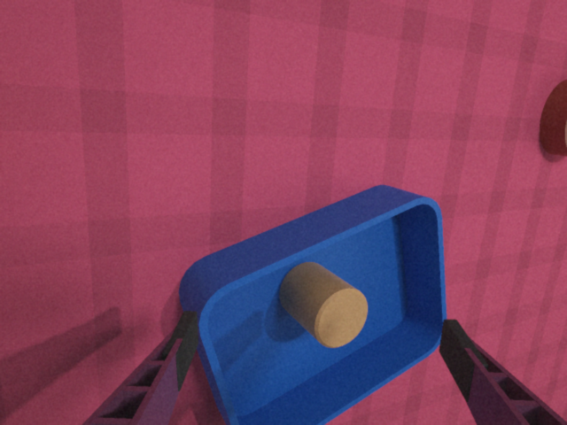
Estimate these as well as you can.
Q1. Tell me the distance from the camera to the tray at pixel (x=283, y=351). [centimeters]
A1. Around 24.7 cm

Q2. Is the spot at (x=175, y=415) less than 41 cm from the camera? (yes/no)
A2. Yes

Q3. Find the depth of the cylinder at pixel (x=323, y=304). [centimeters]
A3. Around 20.0 cm

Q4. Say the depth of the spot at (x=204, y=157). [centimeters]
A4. Around 19.5 cm

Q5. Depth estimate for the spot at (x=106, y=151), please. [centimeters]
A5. Around 17.4 cm

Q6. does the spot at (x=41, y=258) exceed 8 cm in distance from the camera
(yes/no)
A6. Yes

